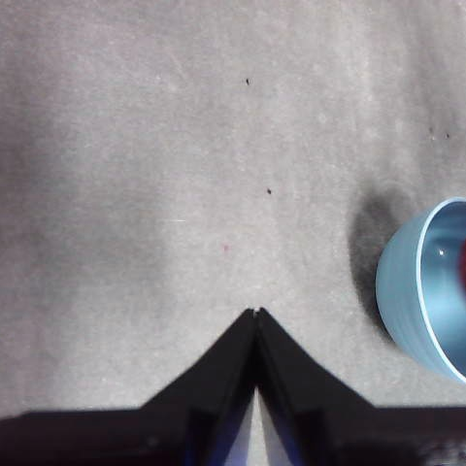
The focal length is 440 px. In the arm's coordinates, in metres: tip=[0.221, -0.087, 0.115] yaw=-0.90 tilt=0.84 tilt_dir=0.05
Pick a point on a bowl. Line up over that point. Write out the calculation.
Bowl: pixel (432, 301)
Spot straight below the gripper: (136, 351)
Gap right in the picture ≈ 0.225 m
Gap up in the picture ≈ 0.039 m
Picture right, in the arm's axes = (cos(yaw), sin(yaw)) = (cos(-0.90), sin(-0.90)) = (0.622, -0.783)
Picture up, in the arm's axes = (-sin(yaw), cos(yaw)) = (0.783, 0.622)
Move = gap right · picture right + gap up · picture up = 0.225 · (0.622, -0.783) + 0.039 · (0.783, 0.622) = (0.170, -0.152) m
New position = tip + move = (0.221, -0.087) + (0.170, -0.152) = (0.391, -0.239) m
Length of the move = √(0.170² + (-0.152)²) = 0.228 m
Lined up already (within 0.02 m)? 0.228 ≥ 0.02, so no
